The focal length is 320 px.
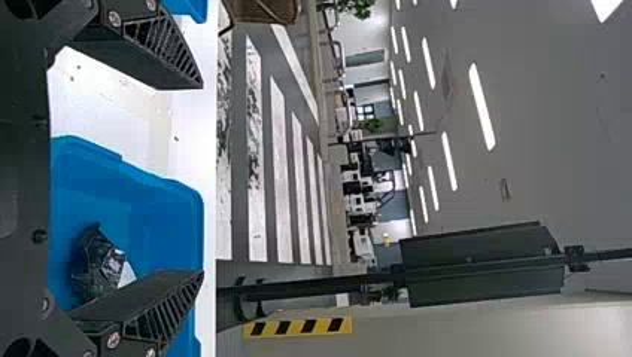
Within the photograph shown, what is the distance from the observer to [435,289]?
5.168 feet

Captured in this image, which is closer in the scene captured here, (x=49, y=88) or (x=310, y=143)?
(x=49, y=88)

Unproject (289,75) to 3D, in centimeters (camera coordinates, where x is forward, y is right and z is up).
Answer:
(499.5, -48.0, 157.9)

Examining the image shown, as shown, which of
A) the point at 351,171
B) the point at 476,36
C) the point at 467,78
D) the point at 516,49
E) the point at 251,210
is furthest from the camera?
the point at 351,171

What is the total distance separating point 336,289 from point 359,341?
0.763m

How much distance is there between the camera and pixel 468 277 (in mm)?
1545

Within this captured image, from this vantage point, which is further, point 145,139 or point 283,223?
point 283,223

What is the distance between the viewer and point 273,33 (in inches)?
172.25

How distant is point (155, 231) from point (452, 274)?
1402 mm

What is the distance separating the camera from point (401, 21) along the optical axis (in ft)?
22.771

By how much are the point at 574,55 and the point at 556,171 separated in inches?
39.86

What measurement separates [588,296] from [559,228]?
843 mm

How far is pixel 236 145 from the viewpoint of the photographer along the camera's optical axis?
2693 mm

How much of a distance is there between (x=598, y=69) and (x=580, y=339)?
1.796 m

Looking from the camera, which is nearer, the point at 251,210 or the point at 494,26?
the point at 251,210

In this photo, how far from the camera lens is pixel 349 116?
24.546 feet

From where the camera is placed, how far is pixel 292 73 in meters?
5.269

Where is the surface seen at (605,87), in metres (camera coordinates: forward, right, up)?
(2.186, 1.939, 0.615)

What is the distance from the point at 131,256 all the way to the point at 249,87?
2.952 meters

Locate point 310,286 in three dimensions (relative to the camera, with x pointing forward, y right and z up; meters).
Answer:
(1.614, -0.051, -0.547)

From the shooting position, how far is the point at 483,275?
153.3cm

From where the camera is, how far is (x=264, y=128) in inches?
135.92

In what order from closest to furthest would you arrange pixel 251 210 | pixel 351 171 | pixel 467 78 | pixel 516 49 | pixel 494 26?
pixel 251 210
pixel 516 49
pixel 494 26
pixel 467 78
pixel 351 171
